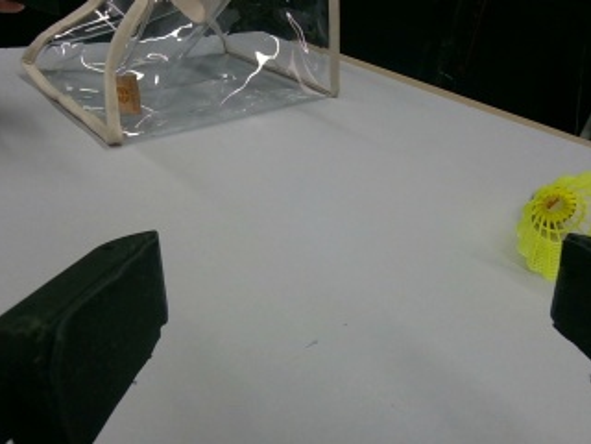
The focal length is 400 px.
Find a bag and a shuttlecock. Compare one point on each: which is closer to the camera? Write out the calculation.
Bag: at (183, 74), depth: about 45.5 cm
Shuttlecock: at (584, 217), depth: about 24.8 cm
Depths: 24.8 < 45.5
Closer: shuttlecock
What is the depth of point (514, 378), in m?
0.176
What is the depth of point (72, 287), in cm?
6.1
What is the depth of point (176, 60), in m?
0.493
